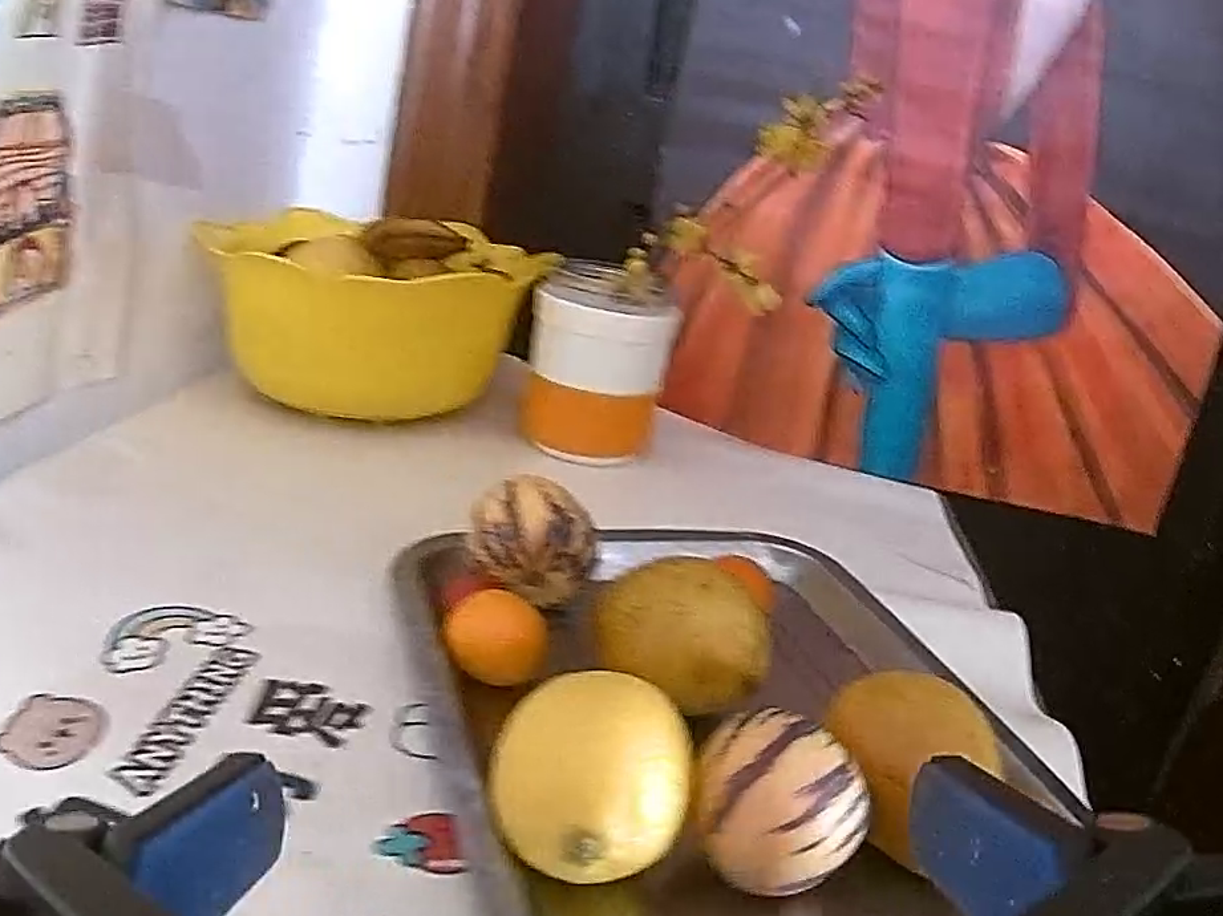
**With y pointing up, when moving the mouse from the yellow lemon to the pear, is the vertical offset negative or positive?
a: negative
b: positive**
b: positive

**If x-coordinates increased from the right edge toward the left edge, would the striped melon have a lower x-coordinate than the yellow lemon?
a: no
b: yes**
b: yes

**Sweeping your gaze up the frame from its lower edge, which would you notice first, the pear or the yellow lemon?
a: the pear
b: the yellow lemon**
b: the yellow lemon

